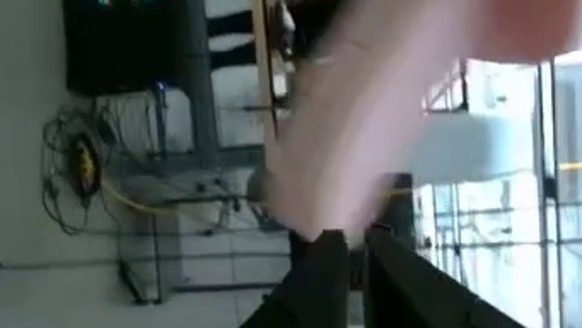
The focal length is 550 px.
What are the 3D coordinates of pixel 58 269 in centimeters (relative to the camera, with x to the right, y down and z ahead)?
(-94.1, 42.6, 224.3)

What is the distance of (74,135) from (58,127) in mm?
112

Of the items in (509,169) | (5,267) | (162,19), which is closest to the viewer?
(5,267)

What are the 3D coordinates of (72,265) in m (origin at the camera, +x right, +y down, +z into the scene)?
(-0.927, 0.431, 2.348)

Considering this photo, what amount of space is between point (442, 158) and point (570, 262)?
1107 millimetres

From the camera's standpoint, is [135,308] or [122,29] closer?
[122,29]

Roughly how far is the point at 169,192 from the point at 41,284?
101.3 cm

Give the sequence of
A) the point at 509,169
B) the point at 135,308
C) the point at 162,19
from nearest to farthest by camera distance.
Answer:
the point at 162,19 < the point at 135,308 < the point at 509,169

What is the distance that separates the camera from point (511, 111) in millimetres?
3616

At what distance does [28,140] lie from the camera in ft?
6.789

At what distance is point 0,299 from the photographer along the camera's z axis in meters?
1.865

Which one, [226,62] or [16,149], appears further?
[226,62]

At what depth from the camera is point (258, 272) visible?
337.6 centimetres

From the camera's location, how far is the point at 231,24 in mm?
2665

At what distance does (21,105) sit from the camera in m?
2.043

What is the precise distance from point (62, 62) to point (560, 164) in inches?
120.38

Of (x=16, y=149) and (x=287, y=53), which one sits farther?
(x=287, y=53)

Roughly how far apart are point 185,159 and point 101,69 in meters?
0.618

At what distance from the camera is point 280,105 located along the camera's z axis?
8.767 feet

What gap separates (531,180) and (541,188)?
0.090 metres

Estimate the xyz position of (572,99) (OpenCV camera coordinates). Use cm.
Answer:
(184.6, -41.9, 356.4)

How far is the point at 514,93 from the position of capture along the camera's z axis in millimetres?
3610

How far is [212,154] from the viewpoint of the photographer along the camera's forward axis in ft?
8.756
